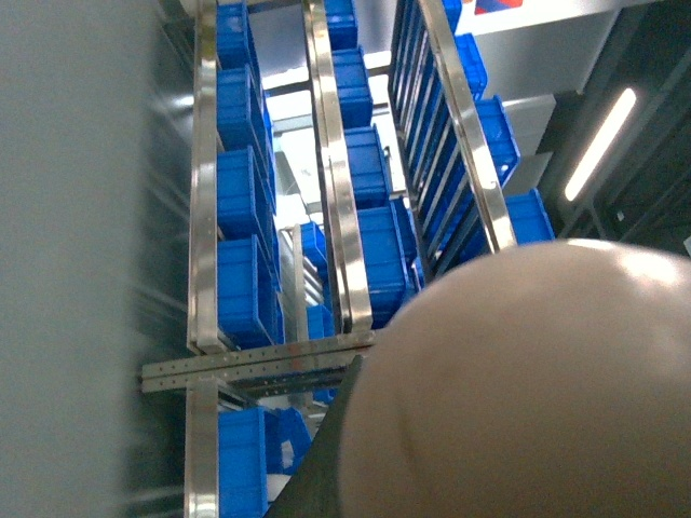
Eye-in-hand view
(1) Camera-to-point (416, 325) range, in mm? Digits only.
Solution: 74
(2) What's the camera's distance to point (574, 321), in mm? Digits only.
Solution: 62
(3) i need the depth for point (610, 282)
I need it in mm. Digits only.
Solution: 65
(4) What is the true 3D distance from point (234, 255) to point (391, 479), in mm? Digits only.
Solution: 1750
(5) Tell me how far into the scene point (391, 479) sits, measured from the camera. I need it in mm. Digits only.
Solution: 66
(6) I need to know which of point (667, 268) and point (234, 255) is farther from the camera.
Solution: point (234, 255)
